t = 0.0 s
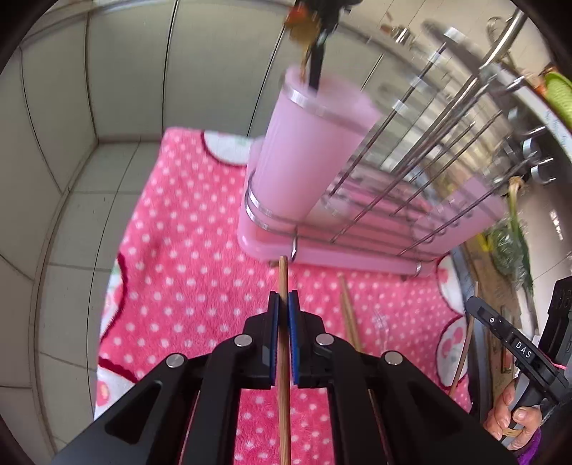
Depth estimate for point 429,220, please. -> 0.23 meters
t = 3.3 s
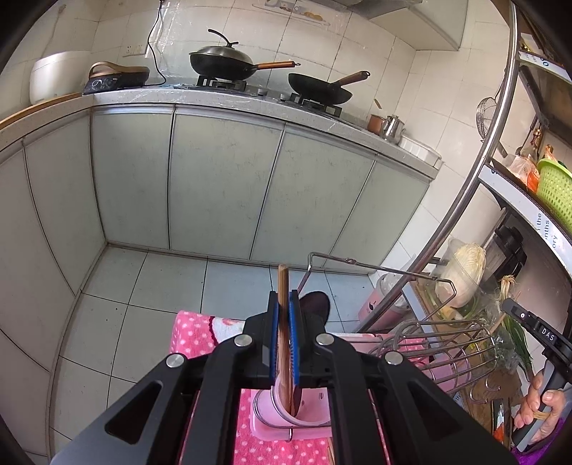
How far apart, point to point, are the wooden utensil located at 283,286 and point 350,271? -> 1.25 meters
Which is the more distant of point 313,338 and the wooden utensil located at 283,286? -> the wooden utensil located at 283,286
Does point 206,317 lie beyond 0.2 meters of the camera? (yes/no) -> yes
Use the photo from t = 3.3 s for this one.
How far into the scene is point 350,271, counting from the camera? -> 1.29 meters
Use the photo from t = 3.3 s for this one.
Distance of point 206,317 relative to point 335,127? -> 0.72 meters
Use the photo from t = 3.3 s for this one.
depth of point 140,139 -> 0.61 meters
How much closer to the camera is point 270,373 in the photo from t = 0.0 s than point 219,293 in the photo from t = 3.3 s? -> 0.88 meters
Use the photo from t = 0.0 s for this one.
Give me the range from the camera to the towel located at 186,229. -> 0.20 meters
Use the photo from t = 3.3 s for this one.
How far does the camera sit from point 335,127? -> 0.70 meters
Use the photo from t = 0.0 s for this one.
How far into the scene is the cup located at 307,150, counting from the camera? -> 0.12 meters
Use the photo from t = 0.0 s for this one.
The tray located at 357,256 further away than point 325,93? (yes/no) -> yes
